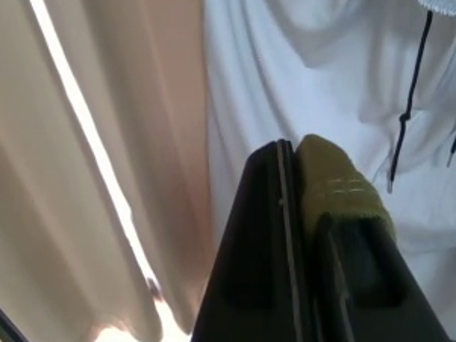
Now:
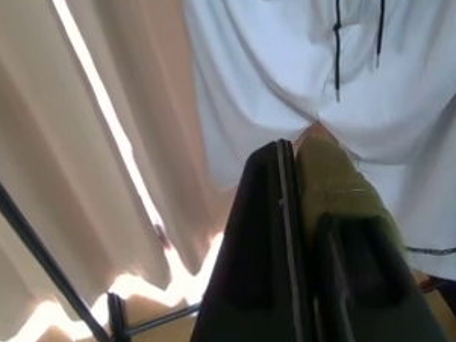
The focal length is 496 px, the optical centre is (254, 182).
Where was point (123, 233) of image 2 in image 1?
[113, 291]
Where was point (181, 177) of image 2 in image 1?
[183, 235]
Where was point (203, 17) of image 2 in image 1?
[239, 85]
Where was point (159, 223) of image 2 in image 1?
[152, 276]
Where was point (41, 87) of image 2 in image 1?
[31, 143]
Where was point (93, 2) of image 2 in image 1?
[102, 53]
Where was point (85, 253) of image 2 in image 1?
[68, 312]
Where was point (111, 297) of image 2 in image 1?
out of view
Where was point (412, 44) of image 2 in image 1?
out of view
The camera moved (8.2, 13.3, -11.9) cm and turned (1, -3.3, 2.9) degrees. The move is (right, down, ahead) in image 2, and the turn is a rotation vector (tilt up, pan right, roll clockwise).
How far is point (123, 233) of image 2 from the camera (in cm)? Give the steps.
Match in image 1: (113, 291)
Lens distortion: small
Without the rotation = (113, 291) rotated by (-1, 3.3, -2.9) degrees = (149, 305)
Shift in y = 305 - 233 = 72 px
Pixels from centre = 305 - 182 = 123 px
Depth = (focal length * move down - pixels from centre * move ahead) / shift = (496 * 13.3 - 123 * (-11.9)) / 72 = (6596.8 - (-1463.7)) / 72 = 8060.5 / 72 = 112.0 cm
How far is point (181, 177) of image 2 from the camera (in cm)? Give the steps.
Match in image 1: (183, 235)
Lens distortion: small
Without the rotation = (183, 235) rotated by (-1, 3.3, -2.9) degrees = (215, 246)
Shift in y = 246 - 177 = 69 px
Pixels from centre = 246 - 182 = 64 px
Depth = (focal length * move down - pixels from centre * move ahead) / shift = (496 * 13.3 - 64 * (-11.9)) / 69 = (6596.8 - (-761.6)) / 69 = 7358.4 / 69 = 106.6 cm
